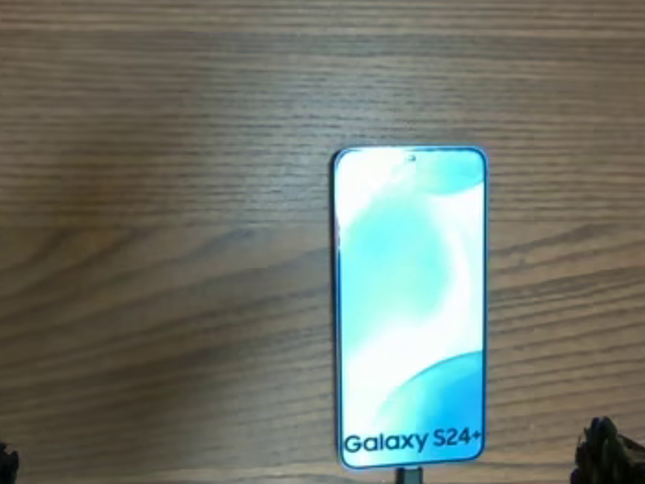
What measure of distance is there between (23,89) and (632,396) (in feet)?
1.14

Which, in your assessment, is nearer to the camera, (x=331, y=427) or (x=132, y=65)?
(x=132, y=65)

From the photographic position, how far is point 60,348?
0.28 meters

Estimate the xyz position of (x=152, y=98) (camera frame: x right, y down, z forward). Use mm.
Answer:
(-79, -67, 276)

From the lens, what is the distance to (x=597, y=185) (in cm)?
31.6

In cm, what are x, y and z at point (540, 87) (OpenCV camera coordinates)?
(10.9, -7.8, 30.7)

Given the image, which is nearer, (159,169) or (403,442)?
(159,169)

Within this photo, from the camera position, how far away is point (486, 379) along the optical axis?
0.31m

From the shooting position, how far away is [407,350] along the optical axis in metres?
0.30

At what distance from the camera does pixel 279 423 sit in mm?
298

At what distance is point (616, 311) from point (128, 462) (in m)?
0.26

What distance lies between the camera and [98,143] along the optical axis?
27.4 centimetres

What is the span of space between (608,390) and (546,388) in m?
0.04

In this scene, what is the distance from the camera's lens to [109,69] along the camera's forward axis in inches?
10.71

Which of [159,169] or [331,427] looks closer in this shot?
[159,169]

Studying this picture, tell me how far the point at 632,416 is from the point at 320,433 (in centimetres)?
17.2

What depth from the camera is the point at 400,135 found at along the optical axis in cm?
29.7

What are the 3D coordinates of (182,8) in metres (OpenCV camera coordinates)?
(-0.065, -0.108, 0.275)

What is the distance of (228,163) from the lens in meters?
0.28

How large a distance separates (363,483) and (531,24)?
0.25m

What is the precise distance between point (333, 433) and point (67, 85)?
0.21 meters
